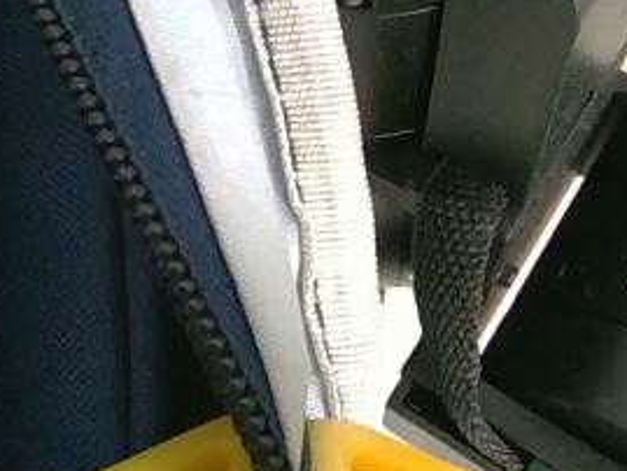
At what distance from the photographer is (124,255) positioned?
0.11 metres

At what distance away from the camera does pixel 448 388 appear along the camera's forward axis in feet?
0.48

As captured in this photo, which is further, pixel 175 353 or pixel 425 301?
pixel 425 301

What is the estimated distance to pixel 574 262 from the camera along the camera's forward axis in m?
0.17

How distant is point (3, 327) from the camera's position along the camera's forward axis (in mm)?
106

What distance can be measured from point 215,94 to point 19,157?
0.115 ft

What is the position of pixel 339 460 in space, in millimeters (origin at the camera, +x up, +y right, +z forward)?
(-19, 2, 83)

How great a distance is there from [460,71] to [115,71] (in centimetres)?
5.6

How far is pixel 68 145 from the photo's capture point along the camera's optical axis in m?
0.11

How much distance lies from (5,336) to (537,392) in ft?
0.28

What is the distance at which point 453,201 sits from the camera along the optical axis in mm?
137

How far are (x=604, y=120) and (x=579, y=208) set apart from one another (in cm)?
2.4

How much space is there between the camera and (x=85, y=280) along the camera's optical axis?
0.11 meters

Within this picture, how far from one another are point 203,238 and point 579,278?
0.321 ft

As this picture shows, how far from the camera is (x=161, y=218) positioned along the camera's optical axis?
7.7cm

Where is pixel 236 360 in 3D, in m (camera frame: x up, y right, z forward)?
(-0.010, -0.006, 0.077)

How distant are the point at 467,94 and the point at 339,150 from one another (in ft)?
0.11

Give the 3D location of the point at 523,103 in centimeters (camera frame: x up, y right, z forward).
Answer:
(1.7, 2.7, 12.0)

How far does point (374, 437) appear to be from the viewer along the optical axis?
0.09m
